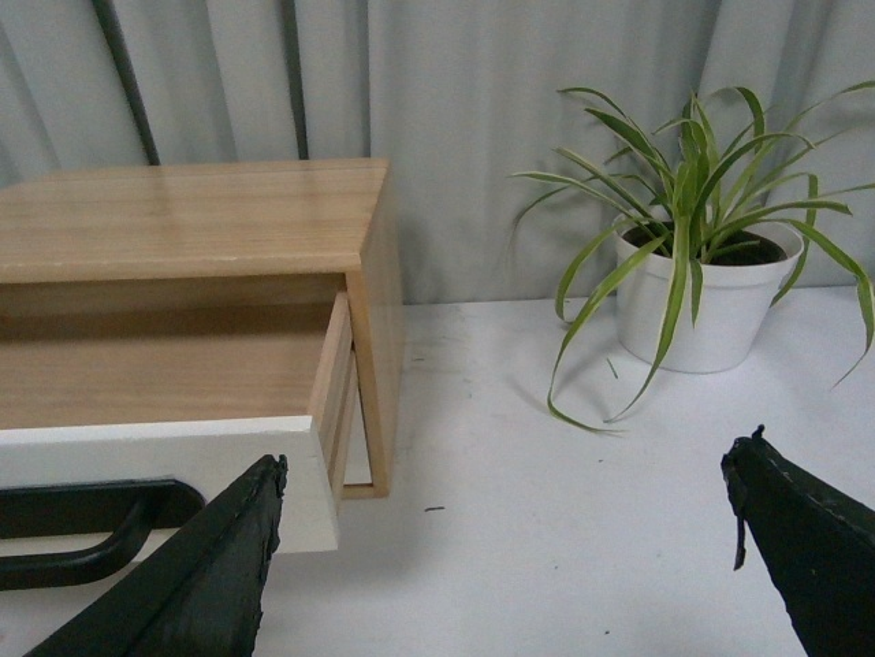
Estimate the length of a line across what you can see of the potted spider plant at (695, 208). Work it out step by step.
Real size ≈ 29.2 cm
Opposite edges: (693, 94), (698, 372)
Size in pixels = √((698 - 693)² + (372 - 94)²) = 278 px
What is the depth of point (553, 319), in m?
0.686
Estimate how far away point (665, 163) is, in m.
0.554
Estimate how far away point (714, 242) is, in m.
0.564
